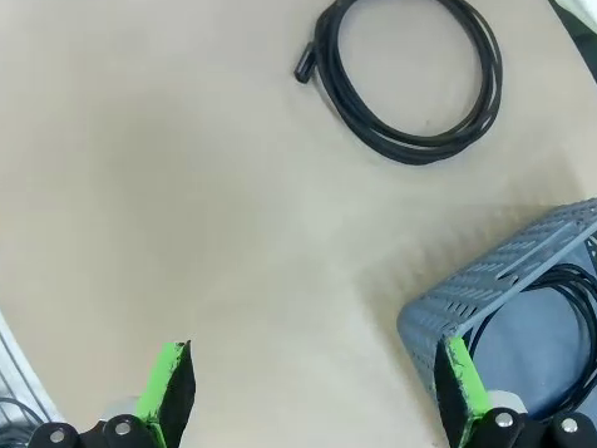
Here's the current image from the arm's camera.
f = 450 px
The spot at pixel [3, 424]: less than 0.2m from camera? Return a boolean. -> false
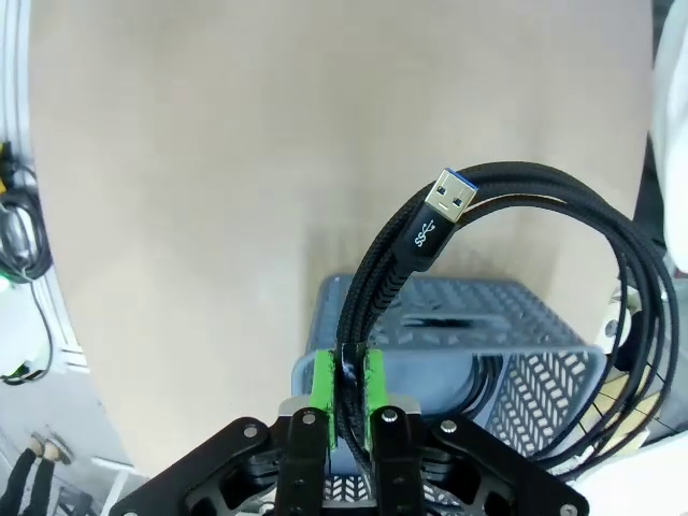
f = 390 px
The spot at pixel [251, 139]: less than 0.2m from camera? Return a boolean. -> false
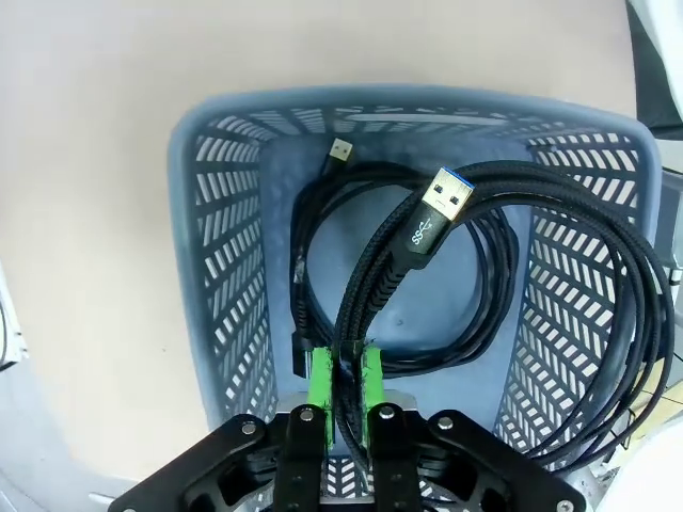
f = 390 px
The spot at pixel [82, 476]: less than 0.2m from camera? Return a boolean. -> false
